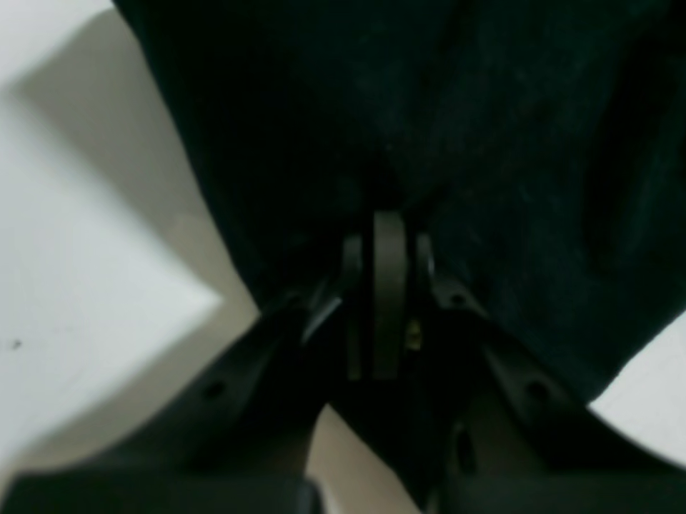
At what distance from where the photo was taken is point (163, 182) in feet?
0.352

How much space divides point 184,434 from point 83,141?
83mm

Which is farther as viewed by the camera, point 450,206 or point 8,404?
point 450,206

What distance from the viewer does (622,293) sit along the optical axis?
0.142 m

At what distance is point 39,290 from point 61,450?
39 mm

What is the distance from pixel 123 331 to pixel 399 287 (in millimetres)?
71

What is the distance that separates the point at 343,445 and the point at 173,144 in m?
0.095

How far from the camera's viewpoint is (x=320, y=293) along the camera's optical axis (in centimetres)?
9.1

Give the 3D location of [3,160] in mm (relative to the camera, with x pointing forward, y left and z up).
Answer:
(100, 80, 23)

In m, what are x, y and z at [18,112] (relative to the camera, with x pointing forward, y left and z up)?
(0.101, 0.077, 0.035)

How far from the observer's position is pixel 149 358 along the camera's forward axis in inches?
4.16

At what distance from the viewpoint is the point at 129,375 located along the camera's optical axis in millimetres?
104

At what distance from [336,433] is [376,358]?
28 millimetres

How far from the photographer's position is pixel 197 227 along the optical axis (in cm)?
10.9

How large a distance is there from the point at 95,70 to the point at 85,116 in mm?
12

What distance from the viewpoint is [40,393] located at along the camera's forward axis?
10.0cm

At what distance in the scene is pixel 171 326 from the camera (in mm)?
107

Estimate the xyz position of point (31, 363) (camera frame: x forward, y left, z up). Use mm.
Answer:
(100, 74, -26)

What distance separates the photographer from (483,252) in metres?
0.131

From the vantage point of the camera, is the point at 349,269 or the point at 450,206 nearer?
the point at 349,269
